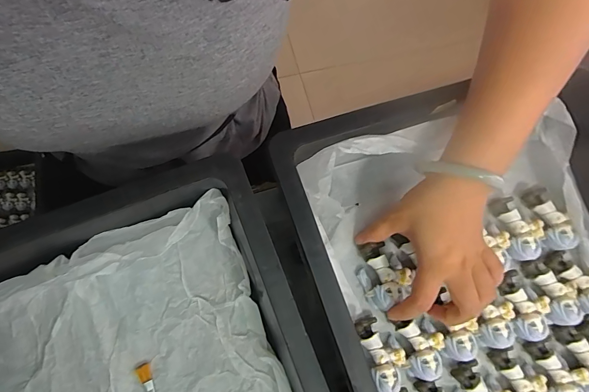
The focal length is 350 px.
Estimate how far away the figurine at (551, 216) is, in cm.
34.6
